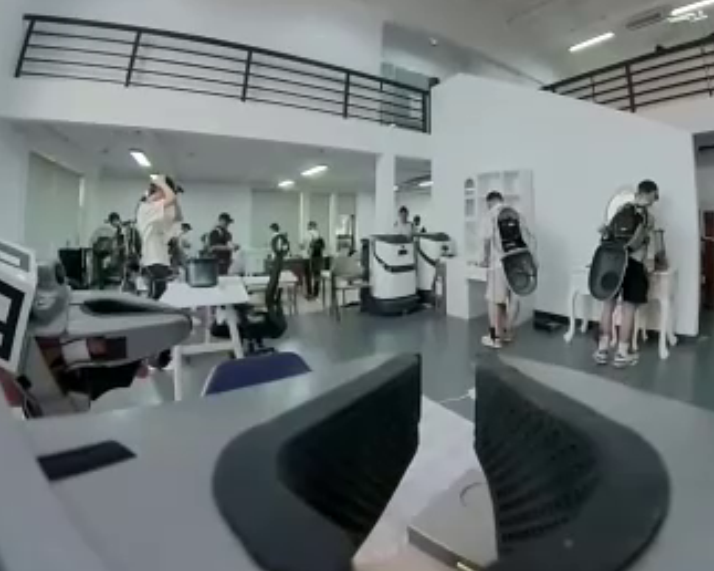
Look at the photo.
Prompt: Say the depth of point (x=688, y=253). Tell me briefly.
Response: Looks like 2.08 m.

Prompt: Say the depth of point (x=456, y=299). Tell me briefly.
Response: Looks like 4.18 m.

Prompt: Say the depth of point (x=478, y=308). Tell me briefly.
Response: Looks like 4.09 m.

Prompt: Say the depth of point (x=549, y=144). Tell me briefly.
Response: Looks like 3.16 m.

